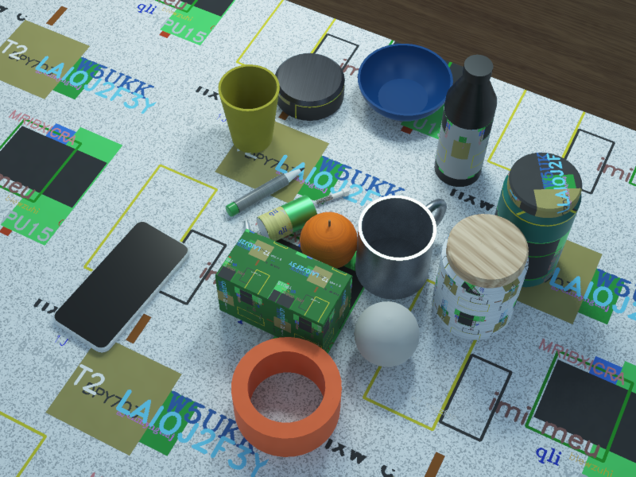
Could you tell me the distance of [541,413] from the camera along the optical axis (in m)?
1.05

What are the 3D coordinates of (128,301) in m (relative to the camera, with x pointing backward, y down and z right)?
(-1.109, 0.067, -0.202)

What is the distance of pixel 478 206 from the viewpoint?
1.19m

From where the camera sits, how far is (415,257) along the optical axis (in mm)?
1058

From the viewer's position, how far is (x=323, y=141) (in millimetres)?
1240

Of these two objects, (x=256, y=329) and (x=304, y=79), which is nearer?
(x=256, y=329)

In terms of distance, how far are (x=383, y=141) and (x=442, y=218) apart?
0.15 metres

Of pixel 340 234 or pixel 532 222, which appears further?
pixel 340 234

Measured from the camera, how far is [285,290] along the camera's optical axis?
1043 millimetres

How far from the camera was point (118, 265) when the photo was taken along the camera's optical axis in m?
1.13

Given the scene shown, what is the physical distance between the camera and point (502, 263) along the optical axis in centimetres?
100.7

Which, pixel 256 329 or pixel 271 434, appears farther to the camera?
pixel 256 329

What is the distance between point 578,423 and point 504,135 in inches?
14.61

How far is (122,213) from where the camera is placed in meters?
1.18

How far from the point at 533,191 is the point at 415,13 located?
5.588ft

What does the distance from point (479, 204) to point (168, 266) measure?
36.0 centimetres

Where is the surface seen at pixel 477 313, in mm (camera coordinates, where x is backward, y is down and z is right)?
(-1043, 75, 160)

